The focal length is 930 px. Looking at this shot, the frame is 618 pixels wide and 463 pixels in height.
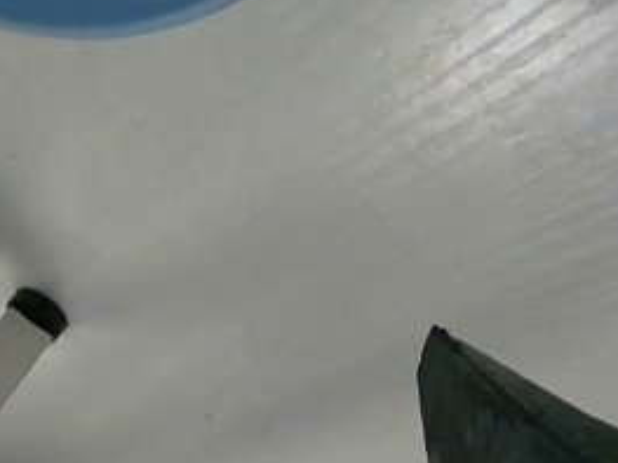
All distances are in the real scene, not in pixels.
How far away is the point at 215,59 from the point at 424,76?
0.050 m

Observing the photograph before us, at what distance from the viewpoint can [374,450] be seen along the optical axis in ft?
1.010

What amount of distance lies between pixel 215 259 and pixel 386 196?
0.225 feet

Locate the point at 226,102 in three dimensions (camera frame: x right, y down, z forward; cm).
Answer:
(-2.0, -3.1, 22.1)

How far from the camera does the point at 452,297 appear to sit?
0.238 metres

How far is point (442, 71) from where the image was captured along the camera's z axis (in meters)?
0.190

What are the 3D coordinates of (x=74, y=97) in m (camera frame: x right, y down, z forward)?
(-0.063, -0.036, 0.243)

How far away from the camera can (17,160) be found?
0.276 m

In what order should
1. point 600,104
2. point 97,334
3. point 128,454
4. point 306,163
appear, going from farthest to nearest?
point 128,454, point 97,334, point 306,163, point 600,104

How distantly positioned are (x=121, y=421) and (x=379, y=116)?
0.750ft

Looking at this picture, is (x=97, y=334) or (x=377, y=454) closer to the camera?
(x=377, y=454)

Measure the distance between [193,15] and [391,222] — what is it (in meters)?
0.083

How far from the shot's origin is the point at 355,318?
0.261m

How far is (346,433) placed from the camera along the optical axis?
1.013 ft

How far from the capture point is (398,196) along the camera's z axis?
220mm

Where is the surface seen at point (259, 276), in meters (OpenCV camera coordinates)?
(-0.015, 0.013, 0.266)

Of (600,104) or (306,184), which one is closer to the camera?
(600,104)

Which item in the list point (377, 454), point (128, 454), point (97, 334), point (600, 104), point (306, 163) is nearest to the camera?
point (600, 104)

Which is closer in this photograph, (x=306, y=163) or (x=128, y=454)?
(x=306, y=163)

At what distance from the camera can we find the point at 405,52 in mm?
190

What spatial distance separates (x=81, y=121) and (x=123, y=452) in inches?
8.07

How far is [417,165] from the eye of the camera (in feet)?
0.691
